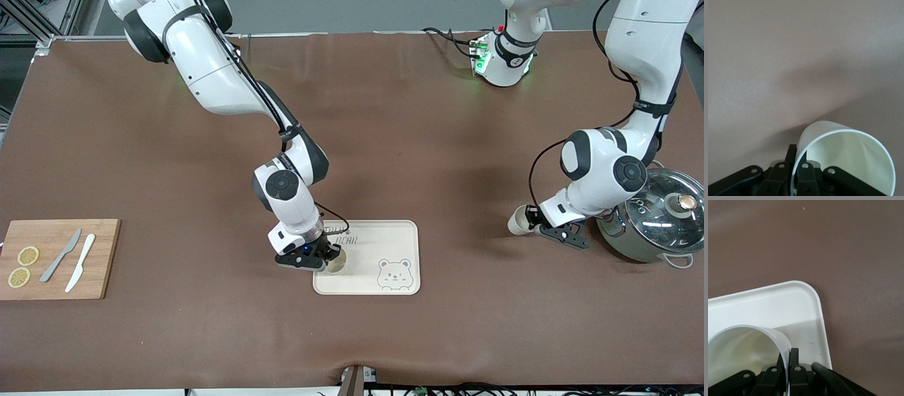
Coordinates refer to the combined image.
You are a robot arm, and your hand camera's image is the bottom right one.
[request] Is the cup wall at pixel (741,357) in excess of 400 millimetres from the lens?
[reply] no
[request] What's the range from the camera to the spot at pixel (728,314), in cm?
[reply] around 21.7 centimetres
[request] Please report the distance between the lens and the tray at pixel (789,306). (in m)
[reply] around 0.204 metres
